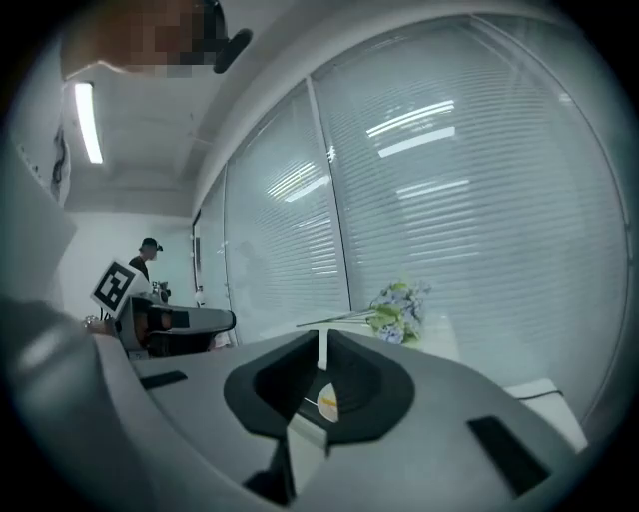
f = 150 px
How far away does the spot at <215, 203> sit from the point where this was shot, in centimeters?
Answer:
Depth: 145.3 centimeters.
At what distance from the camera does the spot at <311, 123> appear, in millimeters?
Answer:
Looks like 614 millimeters.
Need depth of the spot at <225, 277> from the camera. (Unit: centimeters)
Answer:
Its depth is about 120.8 centimeters.
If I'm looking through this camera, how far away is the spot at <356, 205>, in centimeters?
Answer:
Close to 49.1 centimeters.
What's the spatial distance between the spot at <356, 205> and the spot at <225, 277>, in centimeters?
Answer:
Straight line: 127.3 centimeters.
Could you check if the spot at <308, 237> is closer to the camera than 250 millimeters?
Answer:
No.
